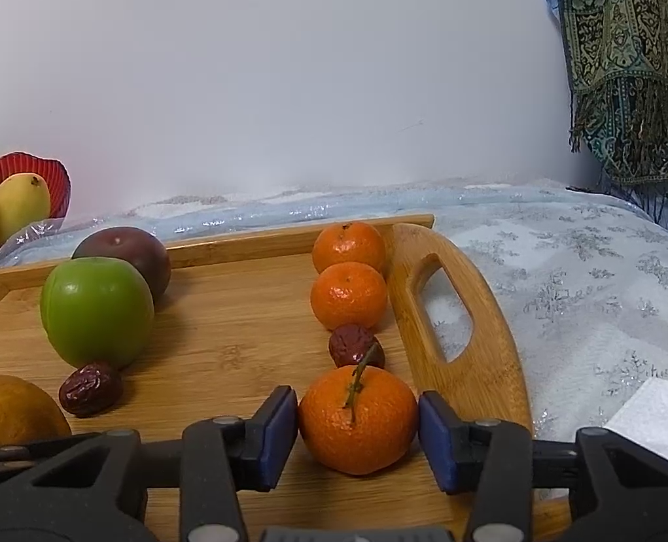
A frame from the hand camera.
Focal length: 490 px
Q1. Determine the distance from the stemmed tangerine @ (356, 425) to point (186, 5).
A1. 66 cm

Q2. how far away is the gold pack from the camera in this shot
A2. This image doesn't seem to have a gold pack in it.

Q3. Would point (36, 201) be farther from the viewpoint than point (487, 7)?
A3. no

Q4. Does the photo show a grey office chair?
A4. no

